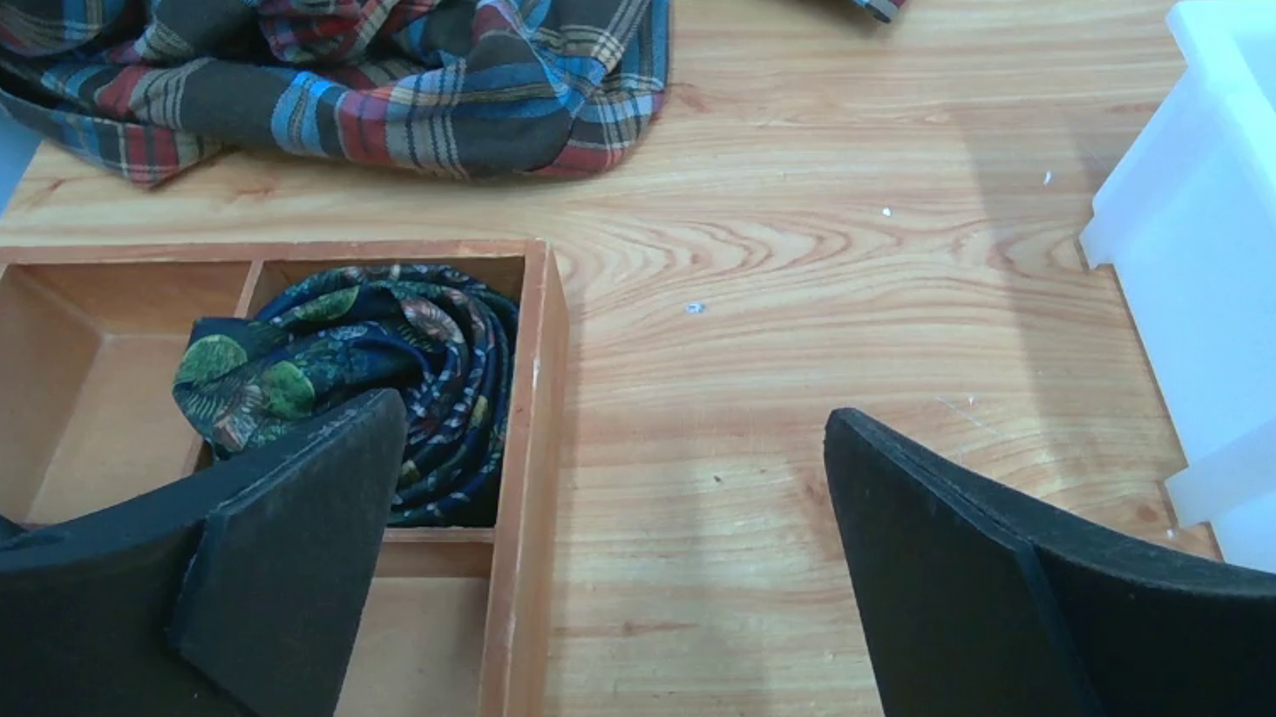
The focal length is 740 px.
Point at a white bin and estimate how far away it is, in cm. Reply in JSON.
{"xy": [1207, 226], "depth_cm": 20.2}
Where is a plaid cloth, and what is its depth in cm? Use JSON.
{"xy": [422, 39], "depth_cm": 30.7}
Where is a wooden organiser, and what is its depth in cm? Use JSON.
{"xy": [46, 434], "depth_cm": 23.3}
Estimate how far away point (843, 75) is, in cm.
31.2
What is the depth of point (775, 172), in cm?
28.6
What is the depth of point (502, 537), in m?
0.171
